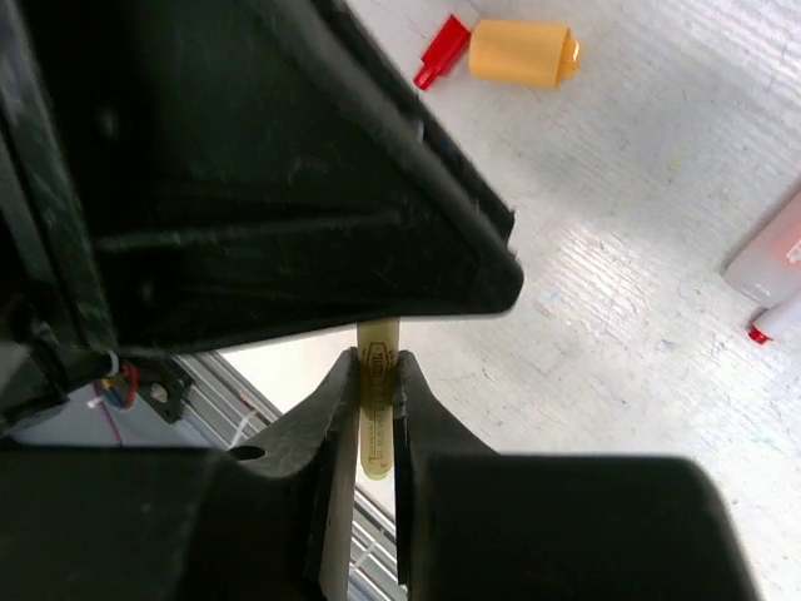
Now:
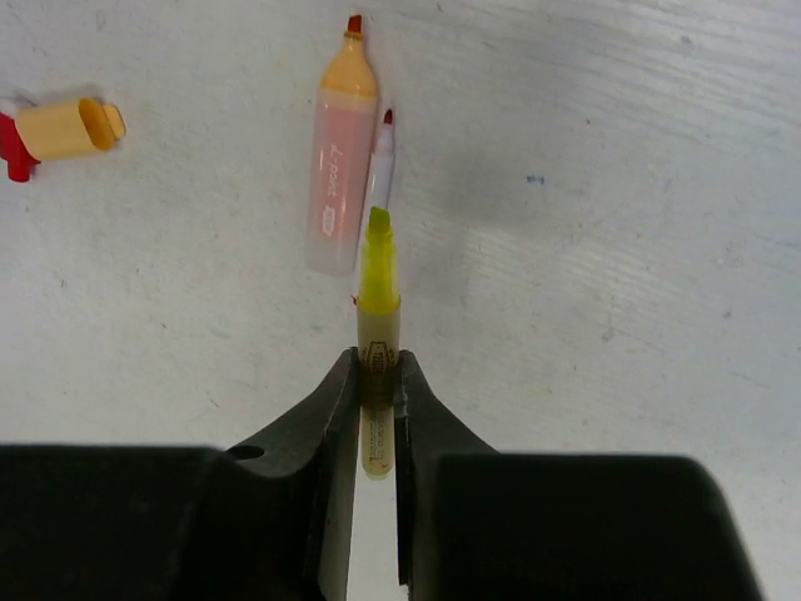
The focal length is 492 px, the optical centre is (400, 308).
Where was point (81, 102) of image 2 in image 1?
[566, 33]
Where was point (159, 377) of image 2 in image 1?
[437, 325]
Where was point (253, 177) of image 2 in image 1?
[705, 168]
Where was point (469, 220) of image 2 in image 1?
out of view
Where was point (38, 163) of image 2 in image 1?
[447, 75]
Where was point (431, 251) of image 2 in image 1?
out of view
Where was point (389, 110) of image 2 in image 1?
out of view
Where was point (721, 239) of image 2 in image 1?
out of view
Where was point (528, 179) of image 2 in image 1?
out of view
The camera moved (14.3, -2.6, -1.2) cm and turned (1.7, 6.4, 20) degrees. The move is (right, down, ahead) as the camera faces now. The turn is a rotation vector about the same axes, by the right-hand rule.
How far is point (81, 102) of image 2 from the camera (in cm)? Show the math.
Same point in image 1: (566, 33)
Lens distortion: small
Without the rotation = (566, 33) rotated by (-1.7, -6.4, -20) degrees = (409, 28)
Shift in x = 409 - 81 = 328 px
Pixels from centre = 409 - 400 = 9 px
Depth = (focal length × move right - pixels from centre × move ahead) / shift = (492 × 14.3 - 9 × (-1.2)) / 328 = (7035.6 - (-10.8)) / 328 = 7046.4 / 328 = 21.5 cm
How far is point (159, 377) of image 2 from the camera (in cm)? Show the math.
Same point in image 1: (437, 325)
Lens distortion: small
Without the rotation = (437, 325) rotated by (-1.7, -6.4, -20) degrees = (389, 335)
Shift in x = 389 - 159 = 230 px
Pixels from centre = 389 - 400 = -11 px
Depth = (focal length × move right - pixels from centre × move ahead) / shift = (492 × 14.3 - (-11) × (-1.2)) / 230 = (7035.6 - 13.2) / 230 = 7022.4 / 230 = 30.5 cm
